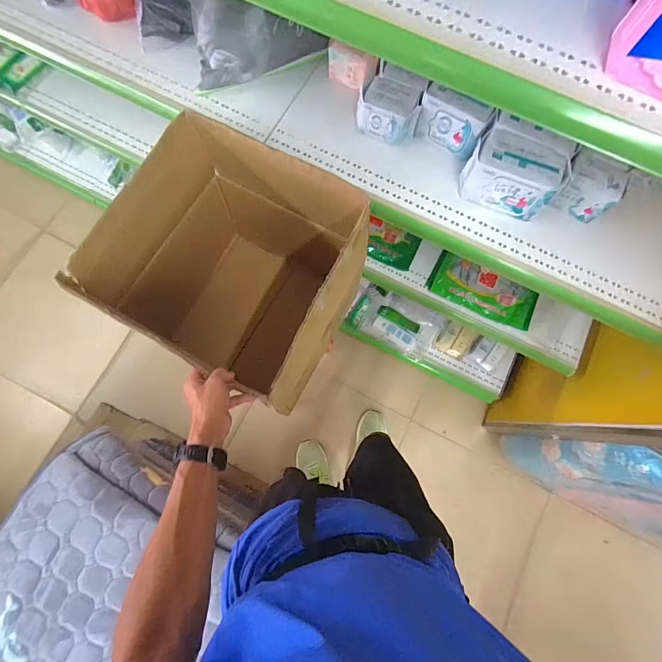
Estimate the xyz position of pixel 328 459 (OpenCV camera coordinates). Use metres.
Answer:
(-0.009, 0.486, 1.378)

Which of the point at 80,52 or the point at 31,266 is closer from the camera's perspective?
the point at 80,52

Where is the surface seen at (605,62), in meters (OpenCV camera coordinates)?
(0.296, -0.289, 0.393)

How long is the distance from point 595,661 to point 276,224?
6.123 ft

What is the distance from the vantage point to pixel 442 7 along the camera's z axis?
0.42m

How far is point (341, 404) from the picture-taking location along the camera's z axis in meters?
1.44

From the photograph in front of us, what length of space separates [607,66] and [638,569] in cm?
167.9

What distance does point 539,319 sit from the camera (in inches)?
39.64

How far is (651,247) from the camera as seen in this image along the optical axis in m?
0.67

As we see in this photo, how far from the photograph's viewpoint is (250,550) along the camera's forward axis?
50.4 cm

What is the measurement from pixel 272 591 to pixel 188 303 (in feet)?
2.72

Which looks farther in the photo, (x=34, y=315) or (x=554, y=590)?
(x=34, y=315)

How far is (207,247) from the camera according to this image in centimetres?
102.1

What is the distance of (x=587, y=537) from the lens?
4.529ft

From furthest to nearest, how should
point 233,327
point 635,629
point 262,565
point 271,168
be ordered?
point 635,629
point 233,327
point 271,168
point 262,565

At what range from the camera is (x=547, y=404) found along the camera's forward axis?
113.1 centimetres

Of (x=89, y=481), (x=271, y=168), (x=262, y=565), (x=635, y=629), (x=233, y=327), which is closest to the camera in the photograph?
(x=262, y=565)

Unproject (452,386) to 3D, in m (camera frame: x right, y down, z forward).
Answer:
(0.470, 0.213, 1.411)

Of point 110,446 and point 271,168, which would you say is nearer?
point 271,168

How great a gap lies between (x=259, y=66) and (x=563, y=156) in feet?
1.98

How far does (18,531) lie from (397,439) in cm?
112.7

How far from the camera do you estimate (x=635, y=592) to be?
130.7 centimetres

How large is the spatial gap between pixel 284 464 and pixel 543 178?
1234 millimetres
